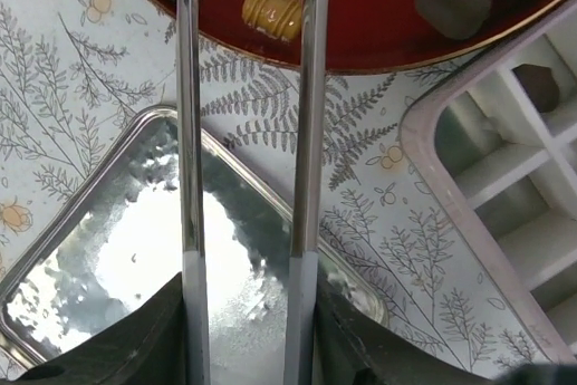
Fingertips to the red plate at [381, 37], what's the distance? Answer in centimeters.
16.2
